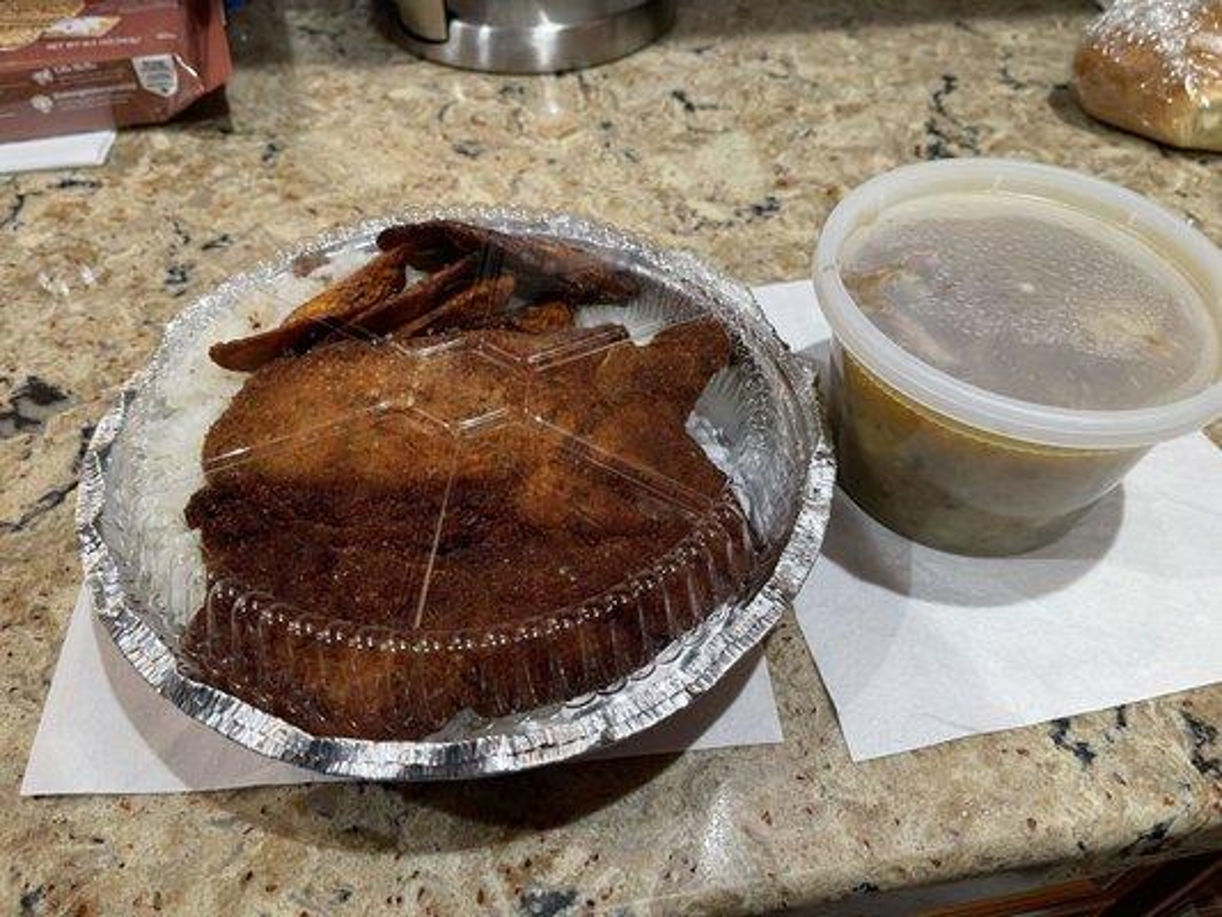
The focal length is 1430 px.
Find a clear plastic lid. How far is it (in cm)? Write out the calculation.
Pixel: (455, 475)
Edges: (118, 537), (805, 420)
Apparent span = sqrt((805 - 118)**2 + (537 - 420)**2) = 697 px
Real span ~ 20.5 cm
Depth = focal length * real span / apparent span = 1430 * 20.5 / 697 = 42.1 cm
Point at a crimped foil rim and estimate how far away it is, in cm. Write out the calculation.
Pixel: (530, 730)
Edges: (104, 620), (826, 516)
Apparent span = sqrt((826 - 104)**2 + (620 - 516)**2) = 729 px
Real span ~ 20.2 cm
Depth = focal length * real span / apparent span = 1430 * 20.2 / 729 = 39.6 cm
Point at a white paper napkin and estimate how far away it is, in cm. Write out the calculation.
Pixel: (193, 757)
Edges: (35, 737), (778, 723)
Apparent span = sqrt((778 - 35)**2 + (737 - 723)**2) = 743 px
Real span ~ 22.3 cm
Depth = focal length * real span / apparent span = 1430 * 22.3 / 743 = 42.9 cm
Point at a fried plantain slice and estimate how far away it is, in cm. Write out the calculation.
Pixel: (514, 257)
Edges: (384, 230), (636, 287)
Apparent span = sqrt((636 - 384)**2 + (287 - 230)**2) = 258 px
Real span ~ 8.6 cm
Depth = focal length * real span / apparent span = 1430 * 8.6 / 258 = 47.7 cm
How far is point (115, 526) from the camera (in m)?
0.426
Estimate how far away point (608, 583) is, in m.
0.399
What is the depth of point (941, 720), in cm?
43.4
